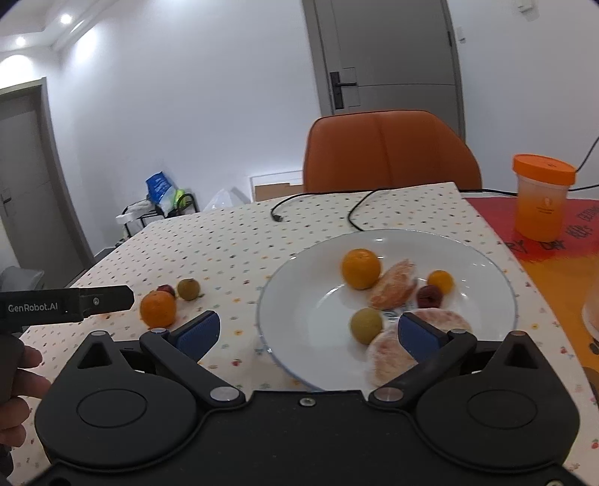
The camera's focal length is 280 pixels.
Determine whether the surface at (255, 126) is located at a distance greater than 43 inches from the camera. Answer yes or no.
yes

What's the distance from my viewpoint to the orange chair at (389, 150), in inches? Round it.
26 inches

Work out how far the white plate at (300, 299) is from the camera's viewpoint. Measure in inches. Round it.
10 inches

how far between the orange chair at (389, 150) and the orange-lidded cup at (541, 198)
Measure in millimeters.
454 millimeters

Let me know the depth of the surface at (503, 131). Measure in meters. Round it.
0.98 meters

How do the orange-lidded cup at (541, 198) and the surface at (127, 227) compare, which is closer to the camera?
the orange-lidded cup at (541, 198)

